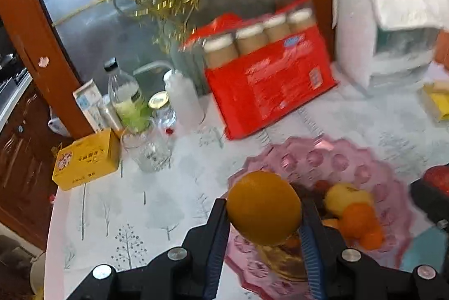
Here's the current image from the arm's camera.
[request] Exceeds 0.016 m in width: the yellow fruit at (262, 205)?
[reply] yep
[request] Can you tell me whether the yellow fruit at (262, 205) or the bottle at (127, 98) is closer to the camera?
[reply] The nearer one is the yellow fruit.
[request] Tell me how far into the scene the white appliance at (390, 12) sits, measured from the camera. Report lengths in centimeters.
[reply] Roughly 39 cm from the viewpoint.
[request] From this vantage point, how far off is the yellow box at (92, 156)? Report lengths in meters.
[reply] About 0.48 m from the camera.
